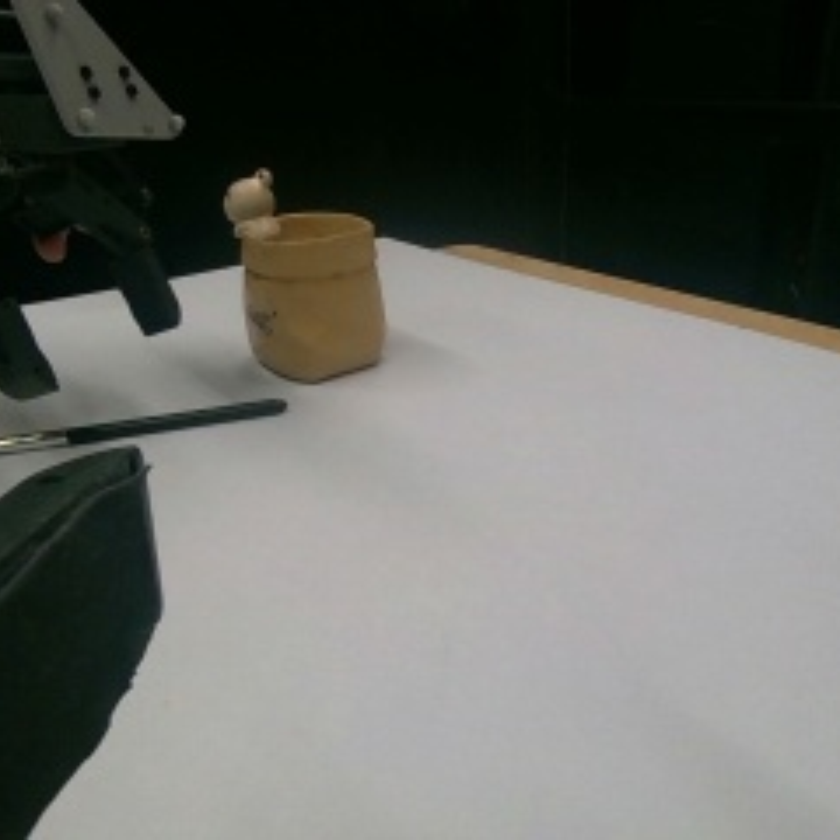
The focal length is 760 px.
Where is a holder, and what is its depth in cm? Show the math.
Location: (313, 295)
Edge pixels: (242, 285), (377, 262)
Size in the image = sqrt((377 - 242)^2 + (285 - 262)^2) = 137 px
Actual size ≈ 7.3 cm
Depth = focal length * actual size / size in the image = 760 * 7.3 / 137 = 40.5 cm
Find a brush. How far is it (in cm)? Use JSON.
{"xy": [124, 428], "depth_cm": 35.6}
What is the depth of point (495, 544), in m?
0.27
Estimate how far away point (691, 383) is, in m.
0.39
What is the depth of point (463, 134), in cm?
139.7
